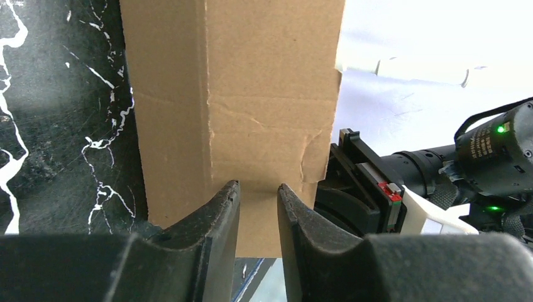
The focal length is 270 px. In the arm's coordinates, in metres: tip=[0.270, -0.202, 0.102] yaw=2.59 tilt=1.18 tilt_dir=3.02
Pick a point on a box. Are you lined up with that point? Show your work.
Box: pixel (234, 75)
Where the gripper would land if lowered straight down: (256, 185)
Offset right in the image ≈ 0.002 m
Offset up in the image ≈ 0.059 m
Image right, in the arm's axes = (cos(yaw), sin(yaw)) = (cos(2.59), sin(2.59)) = (-0.852, 0.524)
Image up, in the arm's axes = (-sin(yaw), cos(yaw)) = (-0.524, -0.852)
Move = offset right · image right + offset up · image up = 0.002 · (-0.852, 0.524) + 0.059 · (-0.524, -0.852) = (-0.033, -0.049) m
New position = tip + move = (0.270, -0.202) + (-0.033, -0.049) = (0.237, -0.251) m
Distance to move = √((-0.033)² + (-0.049)²) = 0.059 m
Lined up (within 0.02 m)? 0.059 ≥ 0.02, so no
